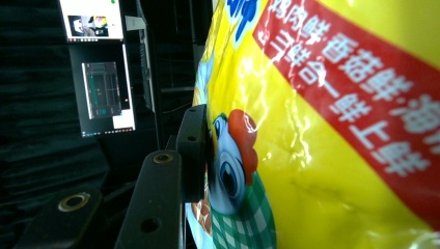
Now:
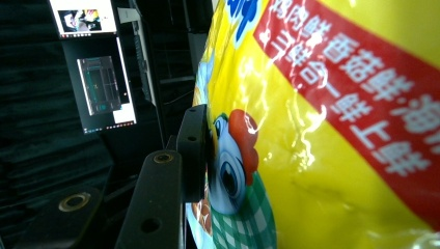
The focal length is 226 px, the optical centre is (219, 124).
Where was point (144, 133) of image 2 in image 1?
[142, 140]
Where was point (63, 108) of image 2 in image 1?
[64, 110]
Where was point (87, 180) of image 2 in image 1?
[81, 184]
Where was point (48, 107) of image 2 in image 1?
[49, 108]
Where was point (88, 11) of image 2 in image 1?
[97, 18]
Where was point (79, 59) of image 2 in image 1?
[84, 63]
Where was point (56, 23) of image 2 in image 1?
[65, 27]
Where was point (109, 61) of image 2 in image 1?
[113, 67]
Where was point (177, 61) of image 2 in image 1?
[181, 71]
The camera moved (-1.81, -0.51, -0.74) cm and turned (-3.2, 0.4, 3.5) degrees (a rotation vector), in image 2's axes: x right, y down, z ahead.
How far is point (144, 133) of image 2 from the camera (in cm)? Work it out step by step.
Match in image 1: (142, 140)
Lens distortion: small
Without the rotation = (142, 140) rotated by (3.2, -0.4, -3.5) degrees = (141, 132)
Parallax in x = 141 - 144 = -3 px, too small to triangulate
Depth by eye ≈ 177.1 cm
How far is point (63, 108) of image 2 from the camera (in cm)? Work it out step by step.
Match in image 1: (64, 110)
Lens distortion: small
Without the rotation = (64, 110) rotated by (3.2, -0.4, -3.5) degrees = (60, 107)
Parallax in x = 60 - 63 = -3 px, too small to triangulate
Depth by eye ≈ 192.0 cm
